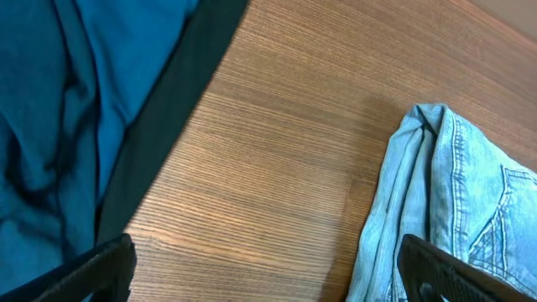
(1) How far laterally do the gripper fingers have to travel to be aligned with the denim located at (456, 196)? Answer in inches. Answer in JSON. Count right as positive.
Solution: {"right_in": 6.7}
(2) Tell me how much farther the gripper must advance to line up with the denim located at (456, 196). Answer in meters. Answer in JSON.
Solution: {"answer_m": 0.132}
